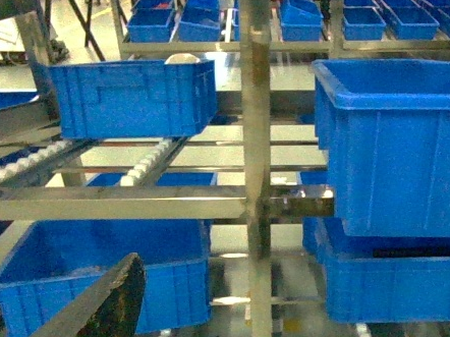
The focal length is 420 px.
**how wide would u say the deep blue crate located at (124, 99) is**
Just about 160 mm.

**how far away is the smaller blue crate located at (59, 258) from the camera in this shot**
Around 1069 mm.

